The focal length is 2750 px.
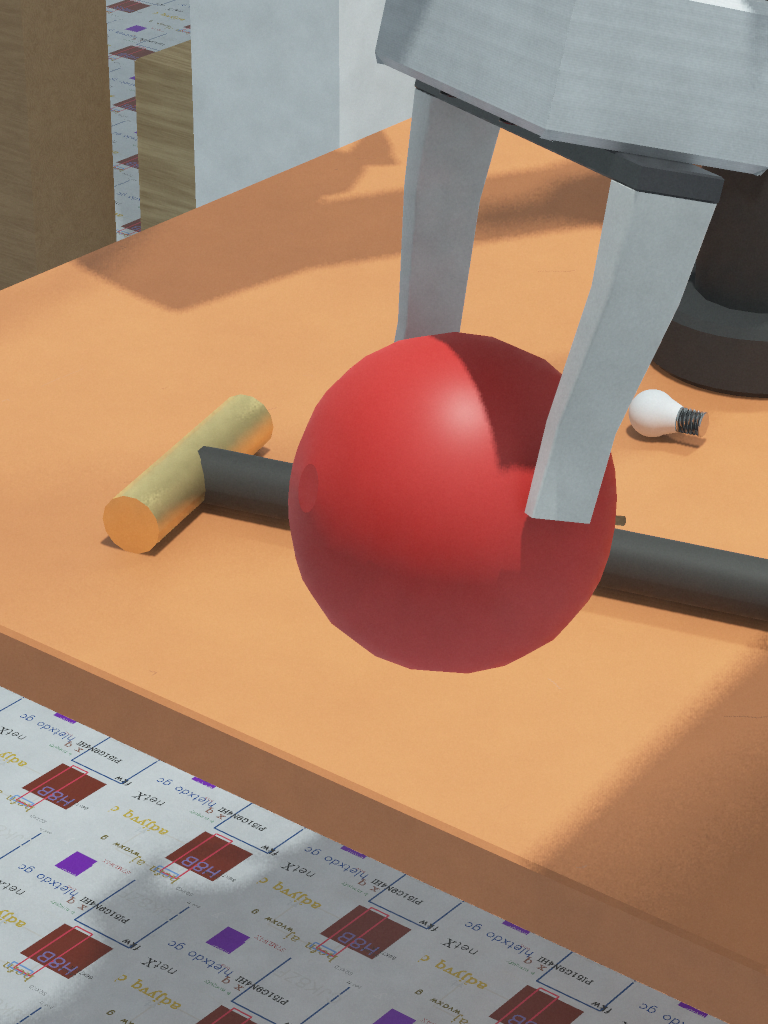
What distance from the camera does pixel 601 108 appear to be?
0.593 m

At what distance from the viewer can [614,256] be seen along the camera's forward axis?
596mm

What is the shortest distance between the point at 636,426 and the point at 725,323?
0.076 meters

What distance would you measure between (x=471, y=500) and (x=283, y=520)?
56.7cm

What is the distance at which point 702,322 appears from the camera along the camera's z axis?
129.5cm

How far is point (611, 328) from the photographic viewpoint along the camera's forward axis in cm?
60.4

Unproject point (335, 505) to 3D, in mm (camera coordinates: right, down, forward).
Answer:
(-11, -2, 640)

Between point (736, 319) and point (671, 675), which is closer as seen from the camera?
point (671, 675)

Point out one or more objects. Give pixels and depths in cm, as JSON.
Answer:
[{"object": "bulb", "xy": [665, 416], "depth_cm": 125.0}]

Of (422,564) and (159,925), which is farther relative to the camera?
(159,925)

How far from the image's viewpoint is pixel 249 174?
2.658 metres

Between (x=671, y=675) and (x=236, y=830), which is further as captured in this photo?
(x=236, y=830)

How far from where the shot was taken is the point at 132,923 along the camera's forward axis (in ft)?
7.329

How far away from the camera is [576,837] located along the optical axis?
976 mm

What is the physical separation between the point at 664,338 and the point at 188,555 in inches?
11.18

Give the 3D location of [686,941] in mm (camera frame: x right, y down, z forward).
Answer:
(102, 145, 926)

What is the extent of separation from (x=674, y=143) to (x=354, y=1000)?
5.290 feet

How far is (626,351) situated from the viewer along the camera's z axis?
60.9cm
